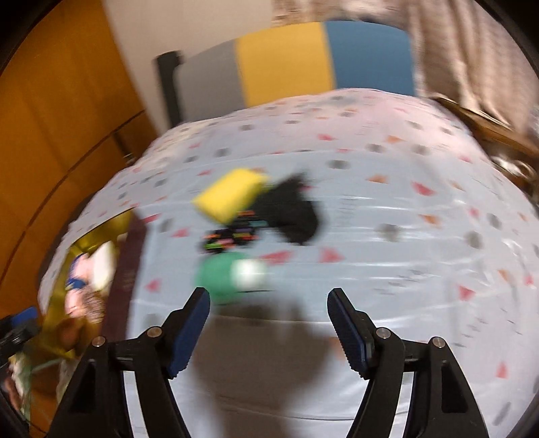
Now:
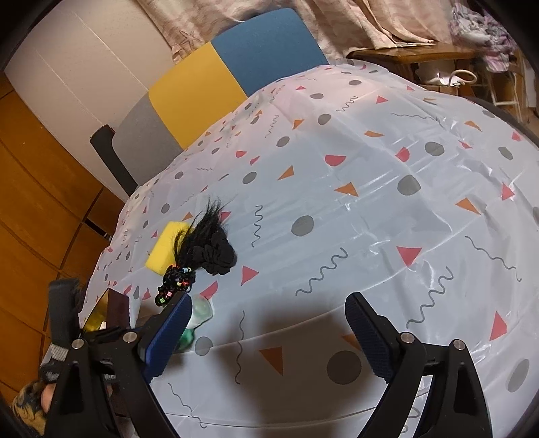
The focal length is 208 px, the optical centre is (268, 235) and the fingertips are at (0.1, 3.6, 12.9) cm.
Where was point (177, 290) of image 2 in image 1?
[232, 243]
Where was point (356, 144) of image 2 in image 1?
[442, 186]
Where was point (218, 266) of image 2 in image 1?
[305, 234]
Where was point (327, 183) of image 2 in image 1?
[413, 206]
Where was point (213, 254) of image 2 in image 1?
[308, 221]
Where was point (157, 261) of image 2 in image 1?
[217, 202]
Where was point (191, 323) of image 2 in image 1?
[243, 286]
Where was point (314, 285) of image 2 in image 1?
[392, 288]
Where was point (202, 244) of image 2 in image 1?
[292, 206]
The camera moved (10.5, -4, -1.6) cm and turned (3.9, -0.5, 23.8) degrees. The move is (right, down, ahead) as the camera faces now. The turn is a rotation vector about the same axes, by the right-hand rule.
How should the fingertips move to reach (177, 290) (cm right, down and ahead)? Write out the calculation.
In image 1: (232, 243)
Lens distortion: too large to triangulate
Estimated depth ≈ 27.6 cm
Right of the camera ≈ -13.2 cm
Down from the camera ≈ 8.1 cm
From the fingertips = (right, down, depth) - fingertips = (-13.2, 8.1, 27.6) - (0.1, 3.6, 12.9) = (-13.3, 4.5, 14.7) cm
Would the fingertips close on that exact spot? no
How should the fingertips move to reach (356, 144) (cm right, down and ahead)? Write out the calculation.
In image 1: (442, 186)
Lens distortion: too large to triangulate
Estimated depth ≈ 27.0 cm
Right of the camera ≈ 13.2 cm
Down from the camera ≈ -13.6 cm
From the fingertips = (right, down, depth) - fingertips = (13.2, -13.6, 27.0) - (0.1, 3.6, 12.9) = (13.1, -17.2, 14.1) cm
Would the fingertips close on that exact spot? no
